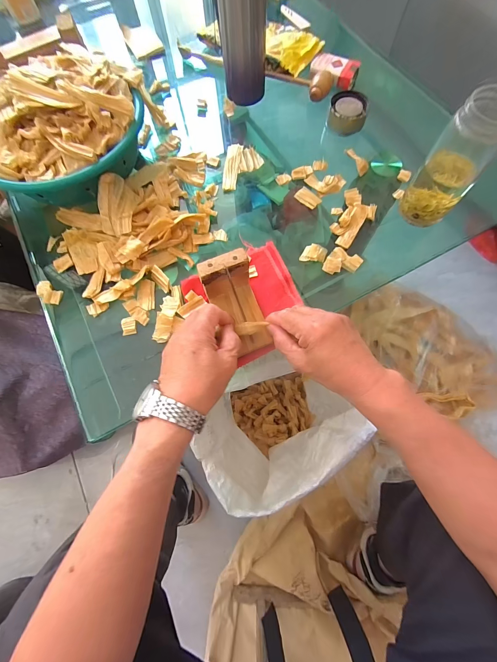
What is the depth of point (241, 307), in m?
0.301
